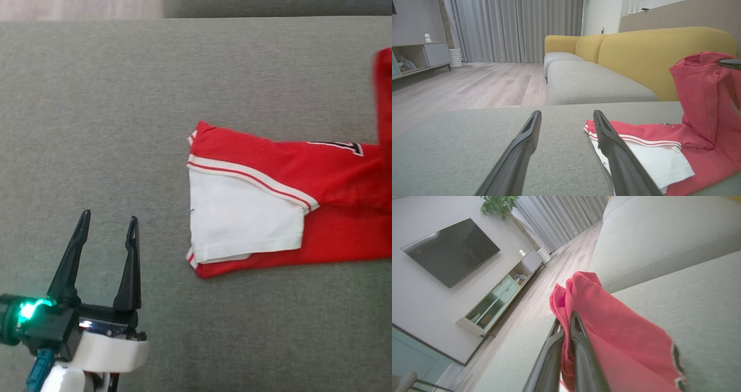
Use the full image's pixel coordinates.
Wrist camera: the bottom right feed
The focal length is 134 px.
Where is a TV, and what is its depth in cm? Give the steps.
Position in the image: (451, 250)
Edges: (436, 232), (469, 273)
Size in the image = √((469 − 436)² + (273 − 232)²) = 53 px
Actual size ≈ 73.8 cm
Depth = focal length × actual size ÷ size in the image = 134 × 73.8 ÷ 53 = 186.6 cm
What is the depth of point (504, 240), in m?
2.81
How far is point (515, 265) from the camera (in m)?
2.52
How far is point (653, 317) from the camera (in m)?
0.23
